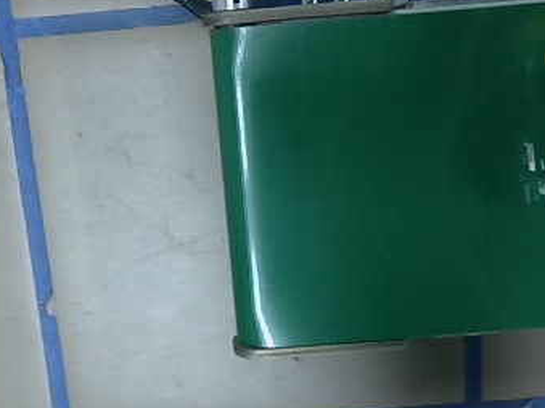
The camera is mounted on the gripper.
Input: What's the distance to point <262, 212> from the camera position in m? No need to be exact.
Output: Depth: 0.34 m.
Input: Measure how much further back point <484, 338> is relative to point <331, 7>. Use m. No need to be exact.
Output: 0.11 m.
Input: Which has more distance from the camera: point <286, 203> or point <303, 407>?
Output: Point <303, 407>, by depth.
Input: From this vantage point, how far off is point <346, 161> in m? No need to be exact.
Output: Somewhere near 0.33 m.
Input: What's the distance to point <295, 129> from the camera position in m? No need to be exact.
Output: About 0.33 m.
